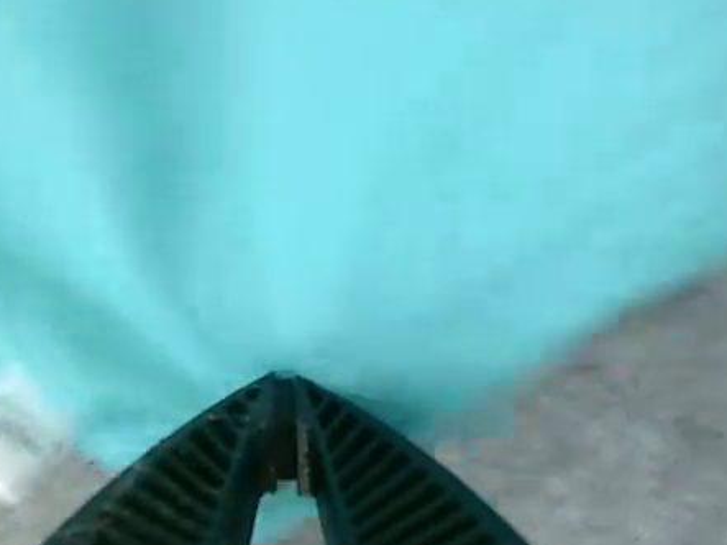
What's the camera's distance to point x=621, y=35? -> ~4.9 inches
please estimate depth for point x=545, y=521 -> ~6.5 inches
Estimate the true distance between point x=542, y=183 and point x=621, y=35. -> ~1.1 inches
